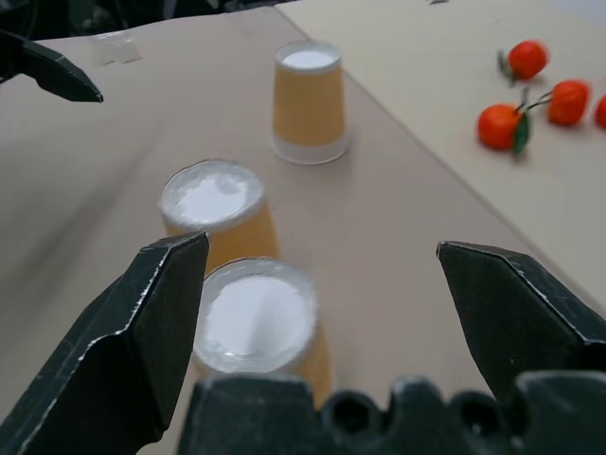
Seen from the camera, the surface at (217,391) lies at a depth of 5.2 centimeters.
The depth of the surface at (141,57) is 53.3 centimeters.
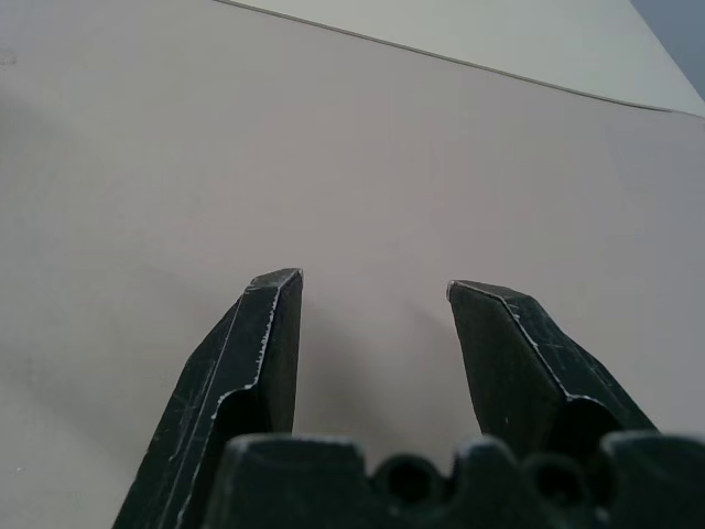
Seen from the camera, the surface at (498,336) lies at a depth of 7.6 centimeters.
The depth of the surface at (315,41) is 18.9 centimeters.
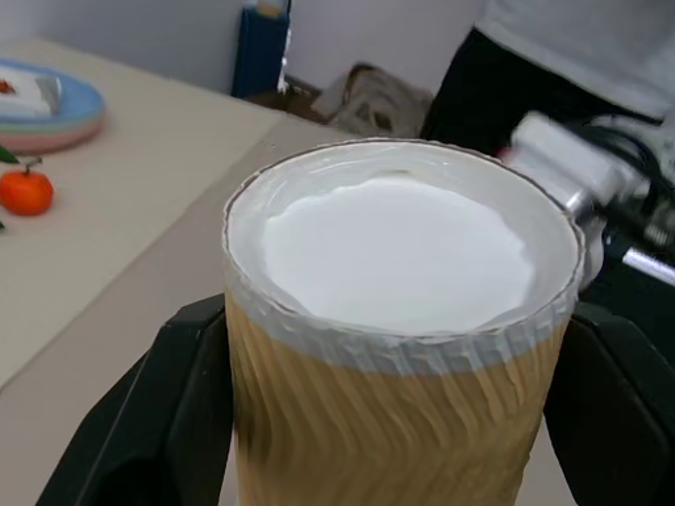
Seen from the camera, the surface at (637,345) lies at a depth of 7.3 centimeters.
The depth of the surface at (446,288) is 7.4 centimeters.
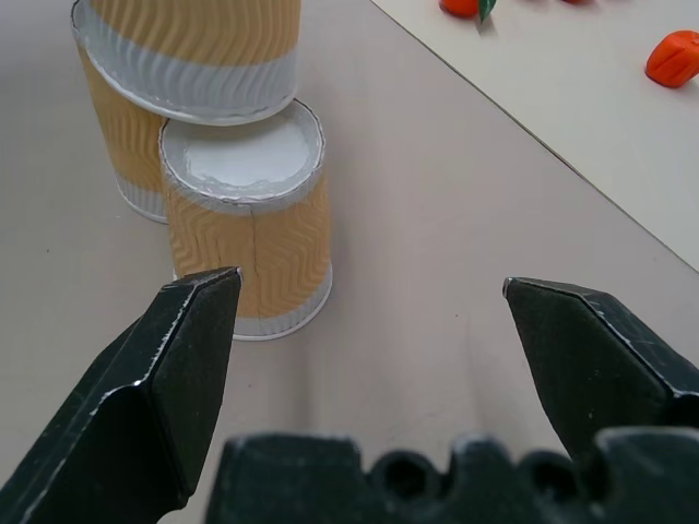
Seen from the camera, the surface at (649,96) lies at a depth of 37.1 centimeters.
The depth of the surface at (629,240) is 27.0 centimeters.
